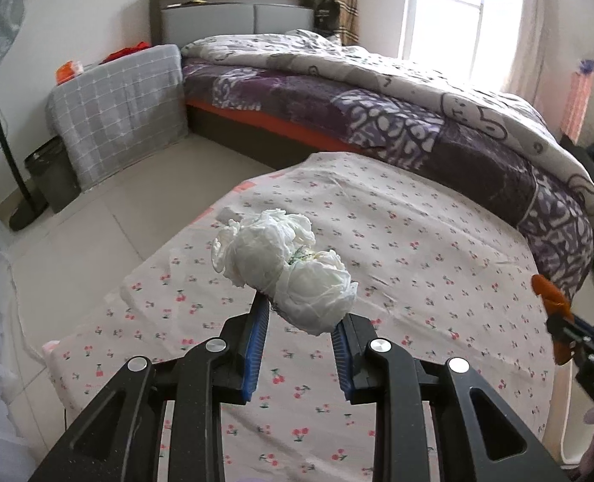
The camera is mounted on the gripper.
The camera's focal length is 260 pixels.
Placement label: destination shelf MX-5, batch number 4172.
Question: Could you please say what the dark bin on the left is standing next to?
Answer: The dark bin is next to the item draped in a grey checked cloth.

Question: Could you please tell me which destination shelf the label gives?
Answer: The label gives destination shelf MX-5.

Question: Camera-to-cherry-print tablecloth at 406,261 range? A rough figure will do.
Answer: about 355mm

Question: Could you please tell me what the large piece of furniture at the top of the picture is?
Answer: A bed

Question: Along the viewing direction, how far away is the crumpled white tissue wad at 282,269? A rough figure will do.
Answer: about 98mm

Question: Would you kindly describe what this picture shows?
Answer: A two-jawed gripper holds a crumpled white wad above a cloth with a small red print, in a bedroom with a bed by a bright window.

